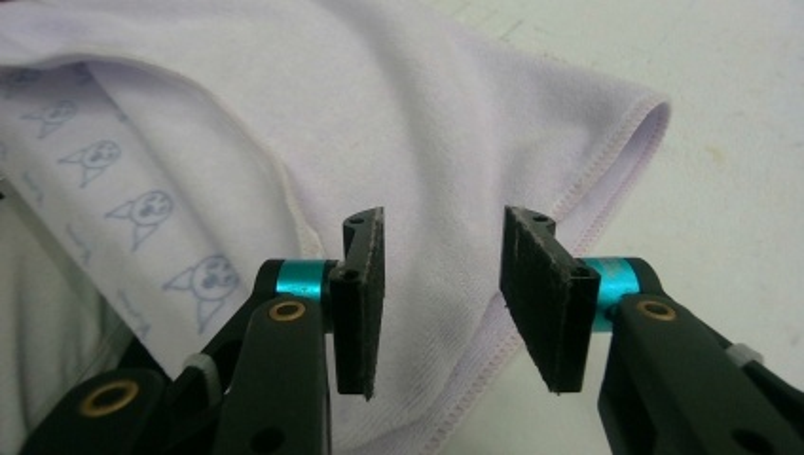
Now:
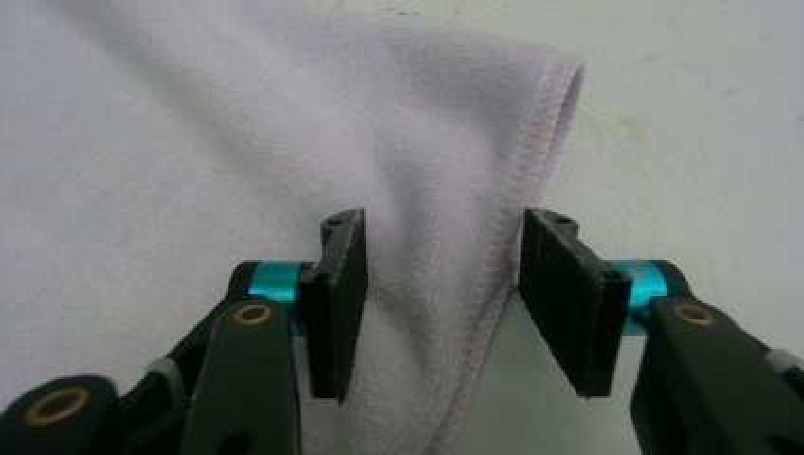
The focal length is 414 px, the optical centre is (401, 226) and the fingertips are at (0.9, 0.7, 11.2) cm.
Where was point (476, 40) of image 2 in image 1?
[591, 80]
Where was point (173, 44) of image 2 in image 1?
[418, 50]
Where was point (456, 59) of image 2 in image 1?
[574, 90]
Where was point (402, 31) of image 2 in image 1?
[545, 68]
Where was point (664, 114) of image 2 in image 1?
[741, 150]
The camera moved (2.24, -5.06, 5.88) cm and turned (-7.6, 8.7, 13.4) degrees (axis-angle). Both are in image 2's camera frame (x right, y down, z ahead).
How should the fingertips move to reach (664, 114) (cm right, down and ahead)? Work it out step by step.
Same point in image 1: (741, 150)
Lens distortion: small
Corrected for the turn = (741, 150) rotated by (7.6, -8.7, -13.4) degrees = (629, 36)
Shift in y = 36 − 114 = -78 px
Pixels from centre = 36 − 226 = -190 px
Depth = (focal length × move down − pixels from centre × move ahead) / shift = (414 × (-5.06) − (-190) × 5.88) / (-78) = (-2094.84 − (-1117.2)) / (-78) = -977.64 / (-78) = 12.5 cm
Right of the camera = (x − centre x) × depth / focal length = (664 − 401) × 12.5 / 414 = 7.9 cm
Down from the camera = (y − centre y) × depth / focal length = (114 − 226) × 12.5 / 414 = -3.4 cm
From the fingertips = (right, down, depth) − fingertips = (7.9, -3.4, 12.5) − (0.9, 0.7, 11.2) = (7.0, -4.1, 1.3) cm
Between the fingers? no
